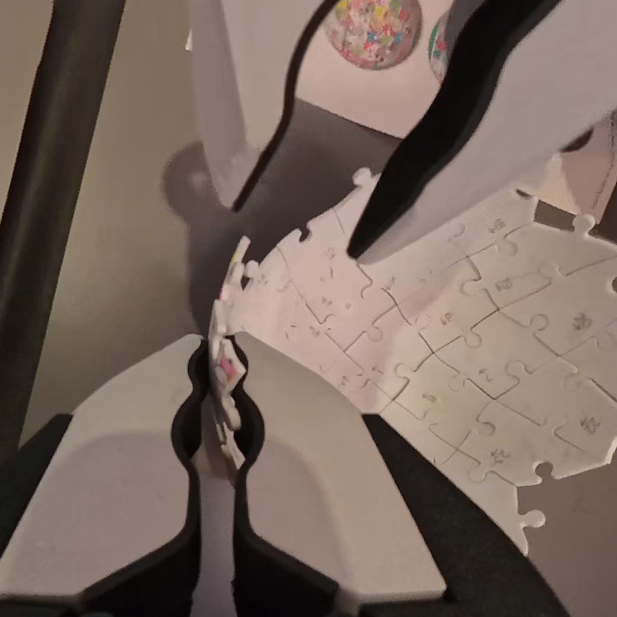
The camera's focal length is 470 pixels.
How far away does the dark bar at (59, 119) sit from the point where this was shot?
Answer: It's roughly 0.166 m from the lens.
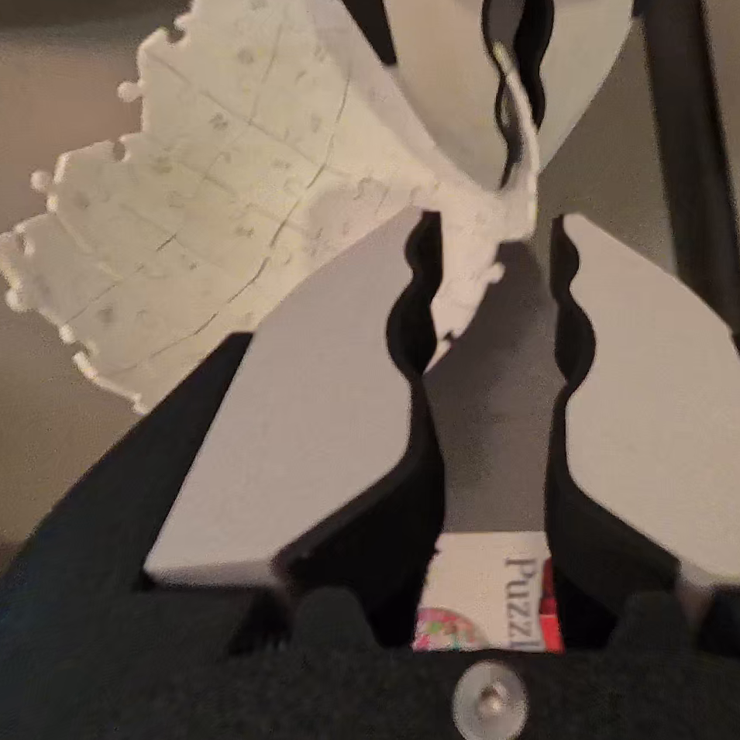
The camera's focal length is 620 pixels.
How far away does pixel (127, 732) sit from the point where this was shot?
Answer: It's roughly 0.057 m from the lens.
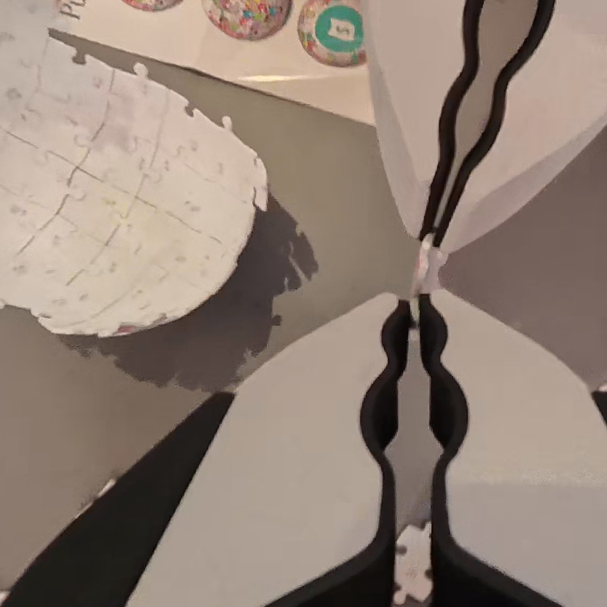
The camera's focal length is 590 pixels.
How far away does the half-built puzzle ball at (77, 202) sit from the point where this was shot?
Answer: It's roughly 0.312 m from the lens.
